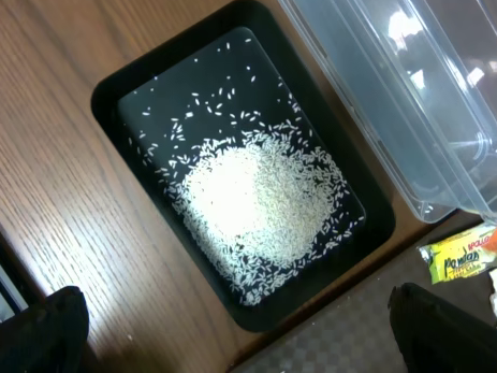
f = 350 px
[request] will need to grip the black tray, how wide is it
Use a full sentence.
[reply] The real-world width of the black tray is close to 0.198 m.
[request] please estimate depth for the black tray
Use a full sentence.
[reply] The depth at the black tray is 0.337 m.
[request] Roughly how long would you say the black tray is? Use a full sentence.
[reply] The length of the black tray is about 0.288 m.
